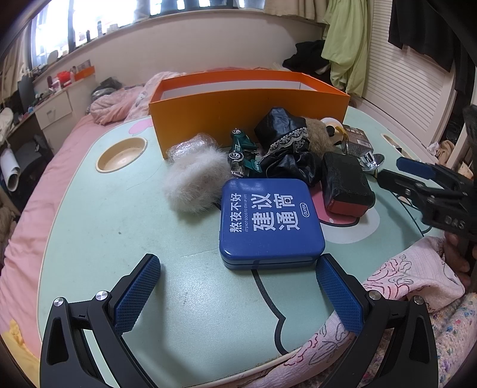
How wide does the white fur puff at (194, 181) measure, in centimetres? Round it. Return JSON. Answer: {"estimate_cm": 6}
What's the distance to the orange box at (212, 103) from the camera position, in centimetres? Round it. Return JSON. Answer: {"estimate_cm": 16}
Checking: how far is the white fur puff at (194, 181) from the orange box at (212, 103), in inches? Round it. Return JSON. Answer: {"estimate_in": 3}
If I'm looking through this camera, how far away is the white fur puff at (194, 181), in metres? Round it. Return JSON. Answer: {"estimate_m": 0.13}
